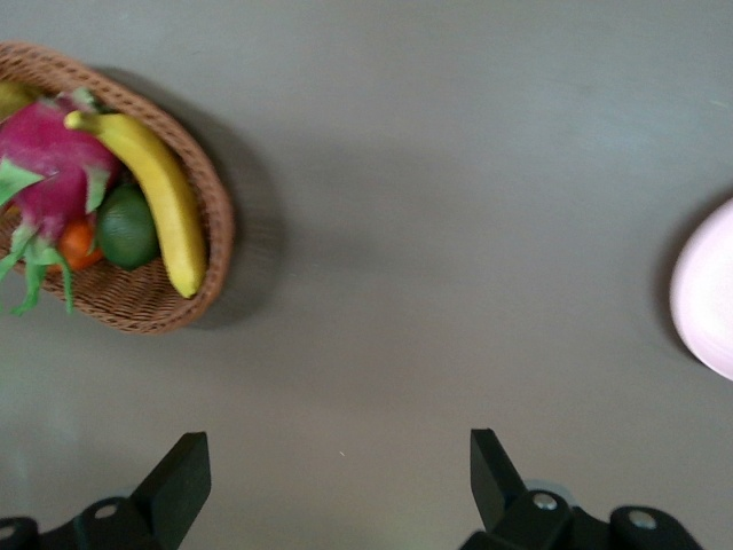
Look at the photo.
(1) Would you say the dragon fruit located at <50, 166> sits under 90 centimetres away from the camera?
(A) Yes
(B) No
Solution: (A) Yes
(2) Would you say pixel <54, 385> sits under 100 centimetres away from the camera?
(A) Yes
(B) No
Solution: (A) Yes
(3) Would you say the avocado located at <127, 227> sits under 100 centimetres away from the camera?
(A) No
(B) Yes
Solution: (B) Yes
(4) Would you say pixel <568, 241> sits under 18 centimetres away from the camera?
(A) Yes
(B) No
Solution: (B) No
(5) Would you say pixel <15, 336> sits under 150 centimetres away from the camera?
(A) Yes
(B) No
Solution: (A) Yes
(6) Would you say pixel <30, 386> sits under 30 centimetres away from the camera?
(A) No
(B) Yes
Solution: (A) No
